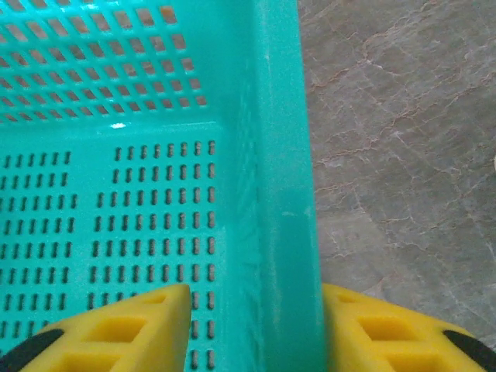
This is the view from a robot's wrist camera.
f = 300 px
forward reach from the fingertips to the teal basket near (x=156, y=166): 4.3 in
the teal basket left or right of hand: left
